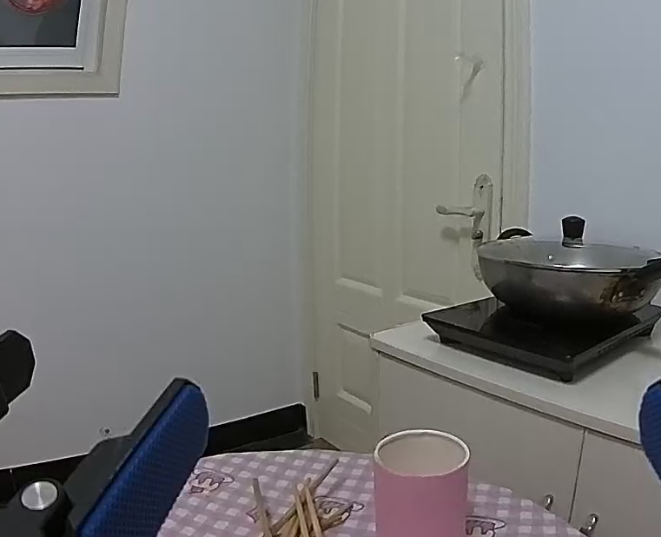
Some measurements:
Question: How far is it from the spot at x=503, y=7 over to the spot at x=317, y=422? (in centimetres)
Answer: Best guess: 162.3 cm.

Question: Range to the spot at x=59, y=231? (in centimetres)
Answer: 154.3 cm.

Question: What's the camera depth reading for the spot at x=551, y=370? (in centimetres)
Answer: The depth is 66.8 cm.

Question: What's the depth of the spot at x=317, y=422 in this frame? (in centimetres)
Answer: 207.6 cm or so.

